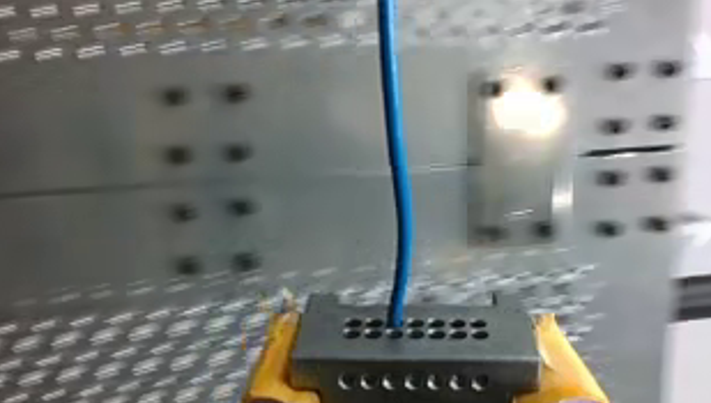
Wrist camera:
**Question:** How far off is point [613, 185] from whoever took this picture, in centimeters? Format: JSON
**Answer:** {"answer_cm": 39.7}

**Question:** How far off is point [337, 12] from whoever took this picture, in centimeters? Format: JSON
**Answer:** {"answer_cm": 36.9}

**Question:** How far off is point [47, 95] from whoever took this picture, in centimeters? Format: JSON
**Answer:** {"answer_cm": 36.6}

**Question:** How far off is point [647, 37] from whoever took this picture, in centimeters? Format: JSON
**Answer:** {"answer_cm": 38.3}

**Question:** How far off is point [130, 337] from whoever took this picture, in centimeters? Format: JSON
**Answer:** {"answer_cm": 39.1}

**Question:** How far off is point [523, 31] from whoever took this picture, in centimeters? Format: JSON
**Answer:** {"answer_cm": 37.8}

